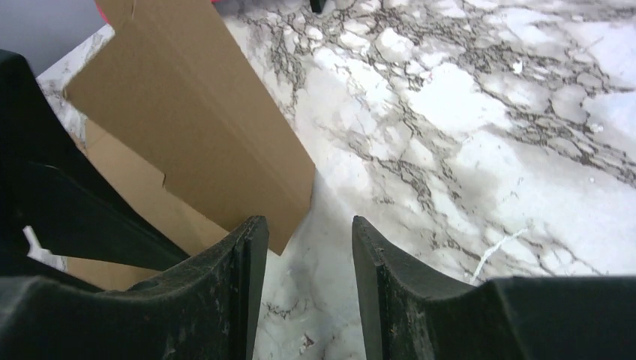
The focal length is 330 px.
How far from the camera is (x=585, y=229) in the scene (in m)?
0.142

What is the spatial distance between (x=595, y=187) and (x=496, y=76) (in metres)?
0.083

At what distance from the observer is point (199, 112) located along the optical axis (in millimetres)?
108

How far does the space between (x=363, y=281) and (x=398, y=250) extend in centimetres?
1.8

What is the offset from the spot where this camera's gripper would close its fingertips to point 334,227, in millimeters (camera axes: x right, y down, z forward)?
(14, 7, 37)

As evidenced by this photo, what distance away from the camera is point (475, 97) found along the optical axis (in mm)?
192

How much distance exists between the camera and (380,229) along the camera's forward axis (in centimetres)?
17.6

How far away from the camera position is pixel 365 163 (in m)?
0.198

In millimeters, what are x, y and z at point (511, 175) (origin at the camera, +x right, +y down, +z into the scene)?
(97, -3, 164)

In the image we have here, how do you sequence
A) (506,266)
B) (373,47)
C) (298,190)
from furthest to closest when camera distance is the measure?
(373,47), (298,190), (506,266)

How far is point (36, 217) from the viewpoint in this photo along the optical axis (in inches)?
5.88

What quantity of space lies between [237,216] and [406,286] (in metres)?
0.094

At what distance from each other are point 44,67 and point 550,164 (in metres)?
0.649

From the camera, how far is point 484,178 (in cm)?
16.8

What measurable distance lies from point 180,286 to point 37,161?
105 mm

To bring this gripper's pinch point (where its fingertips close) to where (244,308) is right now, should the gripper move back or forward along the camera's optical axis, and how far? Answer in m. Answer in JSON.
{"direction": "back", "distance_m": 0.045}

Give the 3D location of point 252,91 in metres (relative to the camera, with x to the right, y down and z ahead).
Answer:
(-0.030, -0.040, 0.143)

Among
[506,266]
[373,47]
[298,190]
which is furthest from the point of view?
[373,47]

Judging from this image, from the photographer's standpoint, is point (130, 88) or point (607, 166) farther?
point (607, 166)

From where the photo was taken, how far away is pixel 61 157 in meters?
0.135

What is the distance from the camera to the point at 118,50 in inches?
3.42

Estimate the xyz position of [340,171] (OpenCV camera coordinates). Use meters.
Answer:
(0.013, -0.007, 0.202)

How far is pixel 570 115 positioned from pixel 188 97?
0.184 metres

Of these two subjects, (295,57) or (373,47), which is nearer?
(373,47)

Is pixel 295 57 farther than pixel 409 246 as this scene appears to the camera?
Yes

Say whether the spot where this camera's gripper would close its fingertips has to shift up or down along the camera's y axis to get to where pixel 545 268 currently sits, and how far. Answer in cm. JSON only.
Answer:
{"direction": "down", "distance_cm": 1.9}

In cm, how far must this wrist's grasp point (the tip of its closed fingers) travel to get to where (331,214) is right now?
4.3
